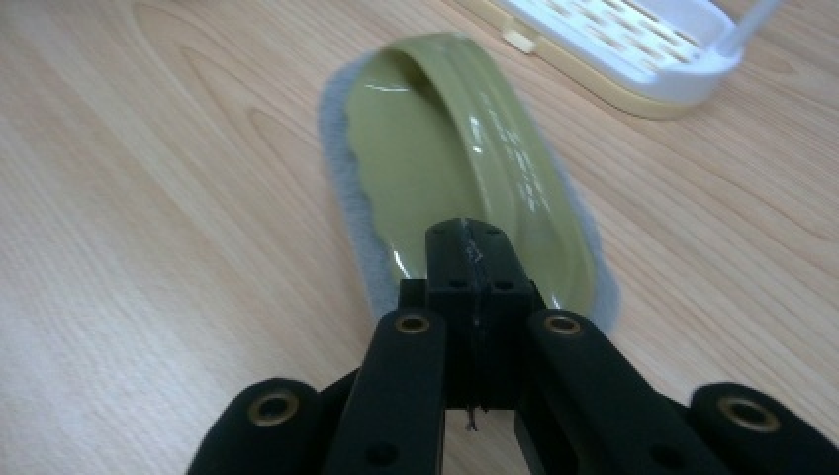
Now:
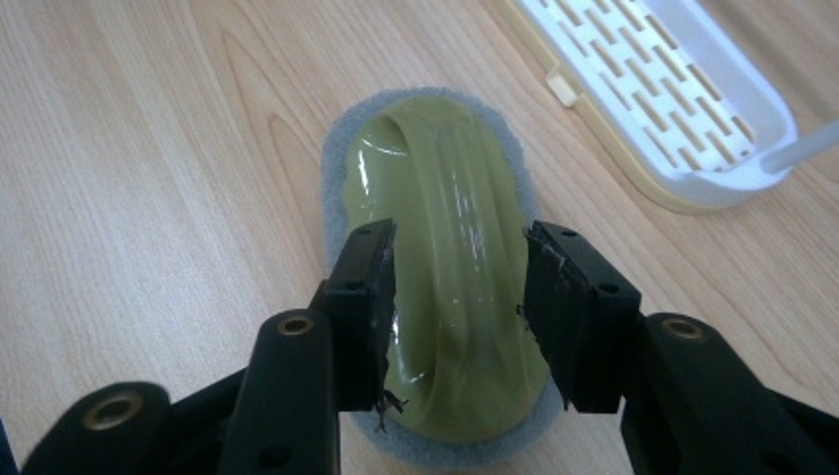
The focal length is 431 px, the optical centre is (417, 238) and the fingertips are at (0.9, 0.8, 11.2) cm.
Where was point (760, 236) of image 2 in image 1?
[735, 125]
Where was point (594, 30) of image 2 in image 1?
out of view
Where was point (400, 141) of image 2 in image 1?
[402, 77]
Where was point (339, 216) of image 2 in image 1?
[348, 163]
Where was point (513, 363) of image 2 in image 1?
[568, 236]
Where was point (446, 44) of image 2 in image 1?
[402, 24]
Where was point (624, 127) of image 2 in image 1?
[588, 51]
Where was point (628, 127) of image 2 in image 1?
[592, 50]
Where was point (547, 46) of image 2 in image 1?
[494, 4]
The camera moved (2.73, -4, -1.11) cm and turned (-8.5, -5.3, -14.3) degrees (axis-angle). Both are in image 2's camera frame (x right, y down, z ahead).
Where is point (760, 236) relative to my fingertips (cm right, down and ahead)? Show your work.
Same point in image 1: (735, 125)
Lens distortion: small
With the camera's turn undone = (735, 125) rotated by (8.5, 5.3, 14.3) degrees = (845, 141)
Disparity in y = 141 - 236 = -95 px
Pixels from centre = 141 - 238 = -97 px
Depth = (focal length · move down - pixels from centre · move ahead) / disparity = (431 · (-4) - (-97) · (-1.11)) / (-95) = (-1724 - 107.67) / (-95) = -1831.67 / (-95) = 19.3 cm
Right of the camera ≈ 15.6 cm
Down from the camera ≈ -0.1 cm
From the fingertips = (right, down, depth) - fingertips = (15.6, -0.1, 19.3) - (0.9, 0.8, 11.2) = (14.7, -0.9, 8.1) cm
Would the fingertips close on that exact spot? no
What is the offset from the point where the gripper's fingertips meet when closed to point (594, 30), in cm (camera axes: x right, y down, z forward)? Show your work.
Same point in image 1: out of view, so can't triangulate
Depth by eye ≈ 20.0 cm
Right of the camera ≈ 8.3 cm
Down from the camera ≈ -9.8 cm
From the fingertips = (right, down, depth) - fingertips = (8.3, -9.8, 20.0) - (0.9, 0.8, 11.2) = (7.4, -10.6, 8.8) cm
Would the fingertips close on that exact spot? no
